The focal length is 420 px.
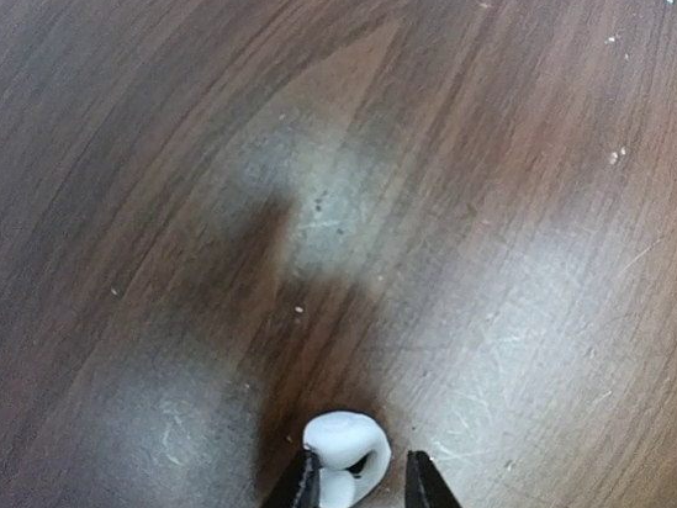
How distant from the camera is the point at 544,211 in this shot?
0.367ft

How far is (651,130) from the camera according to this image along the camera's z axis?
0.380ft

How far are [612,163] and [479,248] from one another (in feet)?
0.19

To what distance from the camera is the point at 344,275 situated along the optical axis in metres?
0.11

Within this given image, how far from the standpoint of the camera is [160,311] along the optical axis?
0.10 m

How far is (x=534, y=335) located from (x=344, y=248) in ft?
0.20

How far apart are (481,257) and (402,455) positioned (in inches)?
2.36

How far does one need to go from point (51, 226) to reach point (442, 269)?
0.12 metres

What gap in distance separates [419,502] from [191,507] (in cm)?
7.2

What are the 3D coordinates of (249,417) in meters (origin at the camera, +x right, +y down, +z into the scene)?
(-0.024, 0.044, 0.105)

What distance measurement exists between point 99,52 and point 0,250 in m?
0.07

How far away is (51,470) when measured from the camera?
100 mm

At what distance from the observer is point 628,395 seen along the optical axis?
110 millimetres

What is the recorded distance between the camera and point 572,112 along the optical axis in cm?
11.4

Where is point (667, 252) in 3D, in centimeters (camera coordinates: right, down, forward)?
(11.5, -0.1, 11.4)

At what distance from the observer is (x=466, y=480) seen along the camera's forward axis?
4.19 inches

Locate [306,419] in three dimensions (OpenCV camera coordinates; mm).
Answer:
(-9, 44, 105)

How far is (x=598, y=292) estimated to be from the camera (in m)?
0.11
